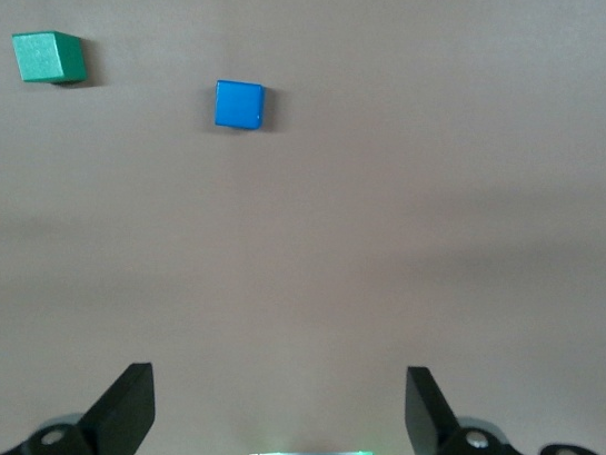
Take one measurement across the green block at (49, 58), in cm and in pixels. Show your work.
True size ≈ 5.6 cm
Edges: (47, 31), (51, 83)
Apparent size = sqrt((51 - 47)^2 + (83 - 31)^2) = 52 px
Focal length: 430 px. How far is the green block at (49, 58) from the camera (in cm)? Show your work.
Depth = focal length * true size / apparent size = 430 * 5.6 / 52 = 46.3 cm
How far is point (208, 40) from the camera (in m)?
0.504
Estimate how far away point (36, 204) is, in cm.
55.4
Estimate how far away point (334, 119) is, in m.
0.522
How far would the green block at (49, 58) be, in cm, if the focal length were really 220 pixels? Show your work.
Depth = focal length * true size / apparent size = 220 * 5.6 / 52 = 23.7 cm
